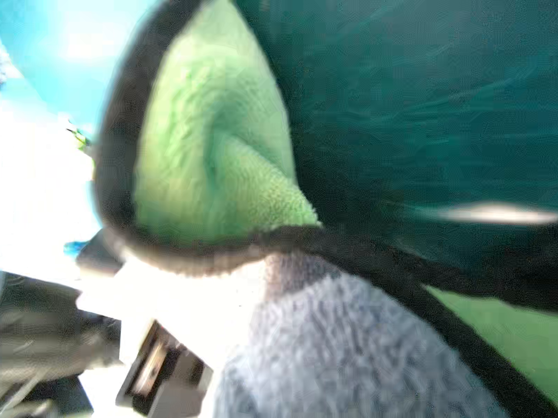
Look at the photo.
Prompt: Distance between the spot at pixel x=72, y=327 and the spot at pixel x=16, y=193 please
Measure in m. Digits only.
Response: 0.645

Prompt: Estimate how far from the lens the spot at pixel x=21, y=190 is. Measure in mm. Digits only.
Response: 571

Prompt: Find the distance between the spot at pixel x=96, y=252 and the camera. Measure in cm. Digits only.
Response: 10.4

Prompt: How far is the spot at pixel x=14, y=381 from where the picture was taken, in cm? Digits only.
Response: 15.2

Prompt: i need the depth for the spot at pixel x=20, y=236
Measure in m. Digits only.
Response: 0.565

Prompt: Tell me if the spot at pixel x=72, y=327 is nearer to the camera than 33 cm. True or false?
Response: true

